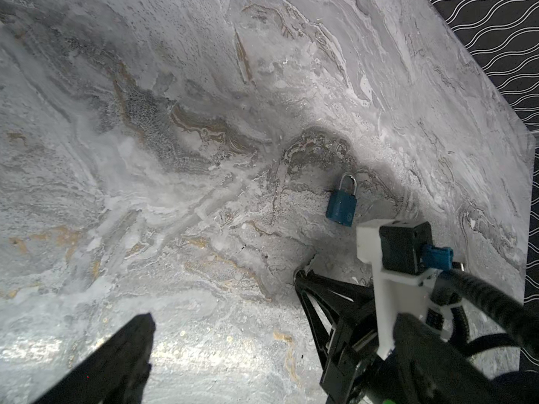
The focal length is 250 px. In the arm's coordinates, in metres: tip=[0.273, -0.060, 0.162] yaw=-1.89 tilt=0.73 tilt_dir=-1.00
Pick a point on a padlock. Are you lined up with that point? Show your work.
Padlock: pixel (343, 201)
Spot straight below the gripper: (188, 257)
Offset right in the image: about 0.177 m
Offset up in the image: about 0.049 m
Image right, in the arm's axes = (cos(yaw), sin(yaw)) = (cos(-1.89), sin(-1.89)) = (-0.314, -0.949)
Image up, in the arm's axes = (-sin(yaw), cos(yaw)) = (0.949, -0.314)
Move = offset right * image right + offset up * image up = 0.177 * (-0.314, -0.949) + 0.049 * (0.949, -0.314) = (-0.009, -0.183) m
Target = tip + move = (0.273, -0.060) + (-0.009, -0.183) = (0.264, -0.243) m
Length of the move = sqrt((-0.009)^2 + (-0.183)^2) = 0.183 m
Lined up (within 0.02 m)? 0.183 >= 0.02, so no
